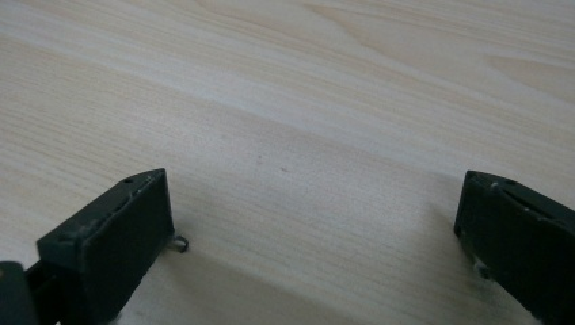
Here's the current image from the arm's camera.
Input: Distance of the surface at [339, 85] from the lens in inches?
Output: ~4.9 in
Input: how far between the surface at [435, 282] and the surface at [339, 85]
Answer in inches.
Output: ~3.2 in
Input: Need depth of the surface at [294, 210] from the camera. Answer in inches.
Output: ~4.0 in
Input: Does the surface at [435, 282] or the surface at [187, 20] sit farther from the camera?
Output: the surface at [187, 20]
Input: I want to know how far the surface at [294, 210] is from the surface at [452, 163]. Answer in inches.
Output: ~2.4 in
